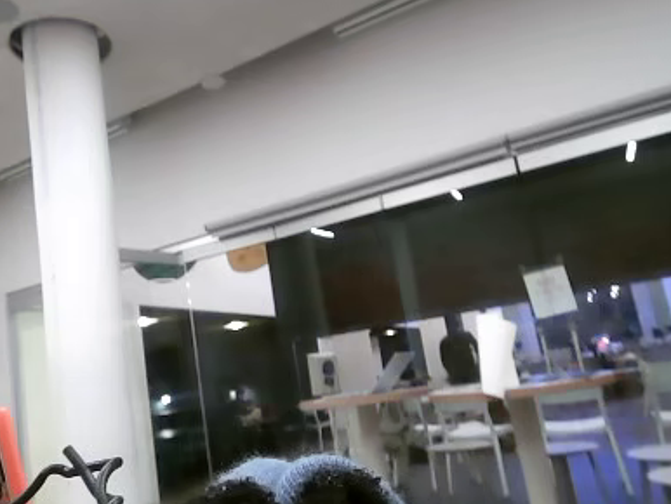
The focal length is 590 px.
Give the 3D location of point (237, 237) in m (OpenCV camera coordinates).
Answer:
(-0.520, -0.081, 3.115)

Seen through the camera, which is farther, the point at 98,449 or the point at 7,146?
the point at 7,146

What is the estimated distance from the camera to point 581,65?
2.697 metres

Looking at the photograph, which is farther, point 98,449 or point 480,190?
point 480,190

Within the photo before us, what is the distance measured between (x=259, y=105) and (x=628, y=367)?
2119 millimetres

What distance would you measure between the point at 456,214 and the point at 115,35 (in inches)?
70.53

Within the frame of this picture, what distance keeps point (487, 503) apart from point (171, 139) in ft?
7.816

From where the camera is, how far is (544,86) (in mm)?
2729

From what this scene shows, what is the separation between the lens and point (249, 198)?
302.1 centimetres

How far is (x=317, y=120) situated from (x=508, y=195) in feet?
3.211

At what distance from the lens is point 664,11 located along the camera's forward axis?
2630mm

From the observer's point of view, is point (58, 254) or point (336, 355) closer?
point (58, 254)

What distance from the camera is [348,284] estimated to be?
313.3cm

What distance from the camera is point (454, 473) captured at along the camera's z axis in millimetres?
2855

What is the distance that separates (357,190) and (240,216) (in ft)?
1.994

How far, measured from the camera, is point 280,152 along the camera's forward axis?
2.997m

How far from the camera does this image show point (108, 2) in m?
2.299

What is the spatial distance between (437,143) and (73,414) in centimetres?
195.3

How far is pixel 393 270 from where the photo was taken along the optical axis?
3.088 meters

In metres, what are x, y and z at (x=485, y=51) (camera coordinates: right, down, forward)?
(0.647, -0.880, 2.791)

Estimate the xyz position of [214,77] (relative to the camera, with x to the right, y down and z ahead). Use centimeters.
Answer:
(-61.1, -88.8, 298.1)
